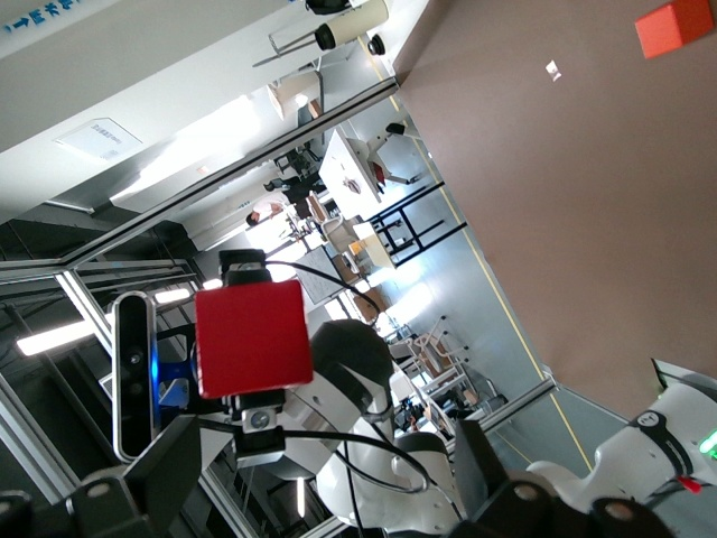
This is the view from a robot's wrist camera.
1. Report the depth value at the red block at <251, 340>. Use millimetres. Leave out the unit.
245
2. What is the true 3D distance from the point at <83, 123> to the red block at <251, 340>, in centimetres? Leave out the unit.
290.4
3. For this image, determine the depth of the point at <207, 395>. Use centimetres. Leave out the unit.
24.1
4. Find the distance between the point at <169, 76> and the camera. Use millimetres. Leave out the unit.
2523
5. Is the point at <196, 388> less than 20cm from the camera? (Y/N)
N
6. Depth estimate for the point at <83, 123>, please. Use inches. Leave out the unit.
99.1
